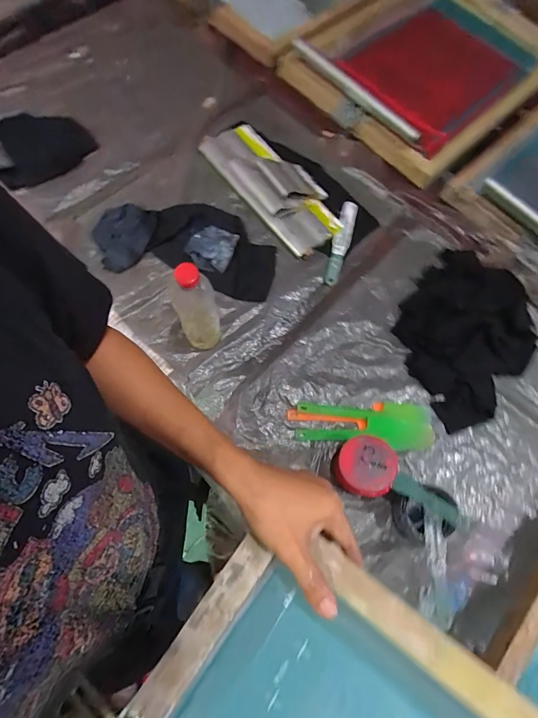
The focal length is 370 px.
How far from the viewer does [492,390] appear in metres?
0.733

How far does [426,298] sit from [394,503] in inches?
16.18

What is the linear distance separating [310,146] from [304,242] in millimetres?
324

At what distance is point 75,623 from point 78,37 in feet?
4.718

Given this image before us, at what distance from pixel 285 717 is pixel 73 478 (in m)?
0.284

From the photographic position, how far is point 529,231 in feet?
2.427

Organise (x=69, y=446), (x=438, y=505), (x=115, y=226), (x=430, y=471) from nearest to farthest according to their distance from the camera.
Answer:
(x=69, y=446), (x=438, y=505), (x=430, y=471), (x=115, y=226)

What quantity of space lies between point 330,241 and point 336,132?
12.79 inches

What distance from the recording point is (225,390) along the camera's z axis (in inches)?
27.08

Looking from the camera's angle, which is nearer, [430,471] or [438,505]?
[438,505]

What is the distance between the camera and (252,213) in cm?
81.5

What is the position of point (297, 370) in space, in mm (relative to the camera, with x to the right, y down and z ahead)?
(54, 22, 710)

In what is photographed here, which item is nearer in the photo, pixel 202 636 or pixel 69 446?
pixel 69 446

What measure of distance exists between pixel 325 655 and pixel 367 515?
0.320 metres

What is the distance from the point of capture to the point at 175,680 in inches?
12.43

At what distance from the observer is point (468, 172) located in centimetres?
82.6

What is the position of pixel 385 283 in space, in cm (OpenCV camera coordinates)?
(24.6, -16.0, 78.8)

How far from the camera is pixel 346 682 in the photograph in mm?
333

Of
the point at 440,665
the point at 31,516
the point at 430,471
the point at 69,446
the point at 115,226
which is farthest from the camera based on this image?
the point at 115,226

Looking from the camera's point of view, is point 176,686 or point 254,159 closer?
point 176,686

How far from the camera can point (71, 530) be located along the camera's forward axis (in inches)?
10.42

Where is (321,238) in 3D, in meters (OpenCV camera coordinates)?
(0.113, -0.258, 0.800)

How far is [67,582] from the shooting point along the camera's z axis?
0.898 ft
